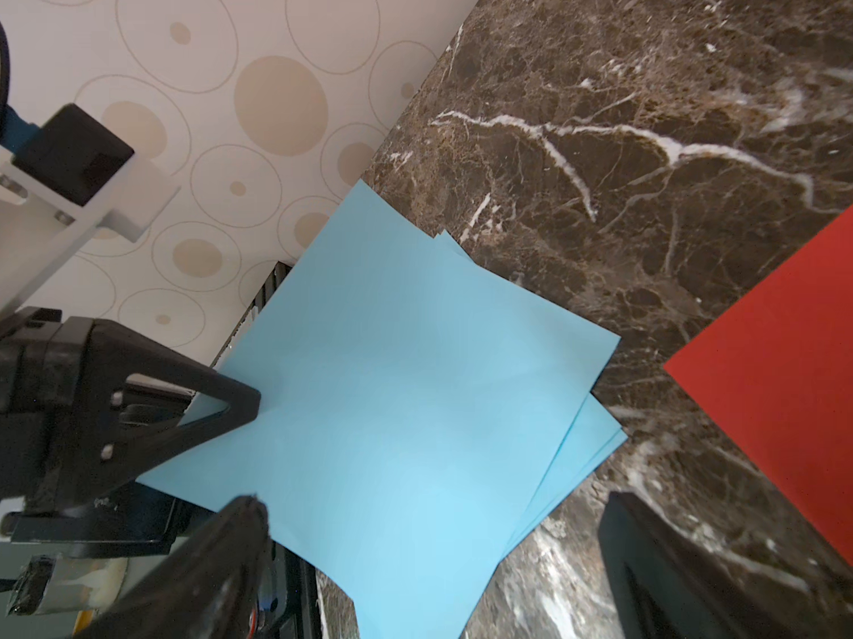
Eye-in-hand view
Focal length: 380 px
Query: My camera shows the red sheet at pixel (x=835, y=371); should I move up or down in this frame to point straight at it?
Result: Up
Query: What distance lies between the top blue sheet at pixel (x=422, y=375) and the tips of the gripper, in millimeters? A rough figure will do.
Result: 142 millimetres
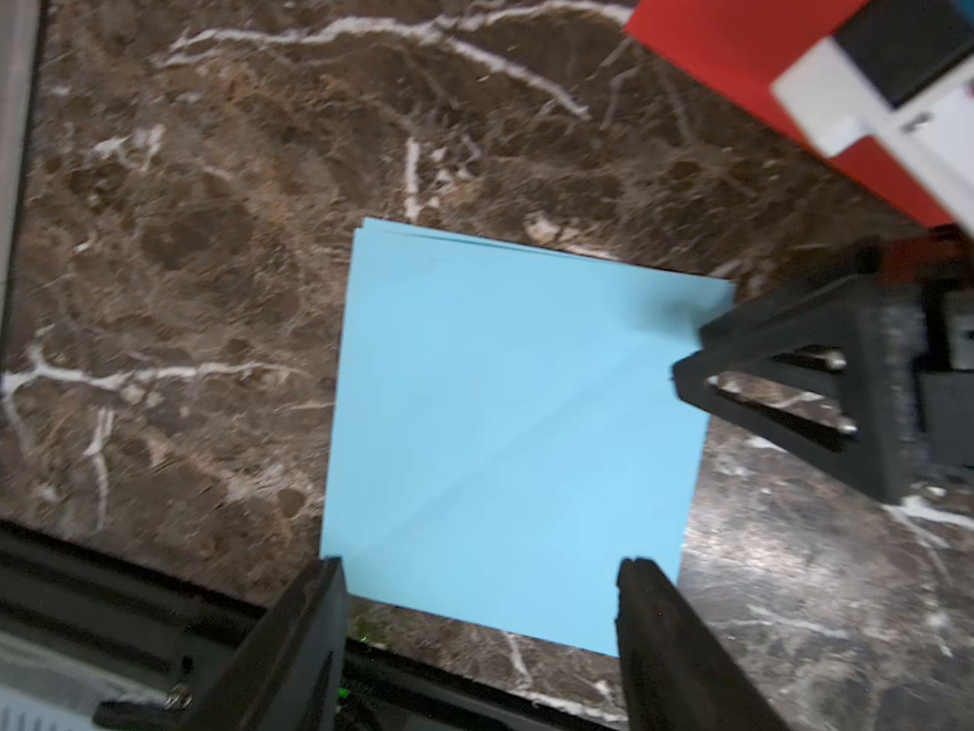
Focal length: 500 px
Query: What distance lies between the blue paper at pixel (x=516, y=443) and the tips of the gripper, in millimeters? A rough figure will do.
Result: 167 millimetres
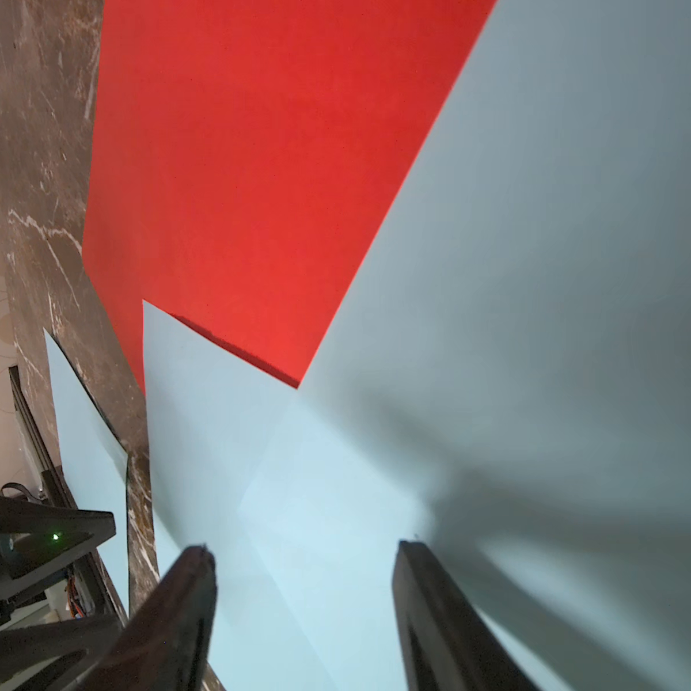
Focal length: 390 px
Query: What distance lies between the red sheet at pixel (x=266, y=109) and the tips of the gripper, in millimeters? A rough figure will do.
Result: 116 millimetres
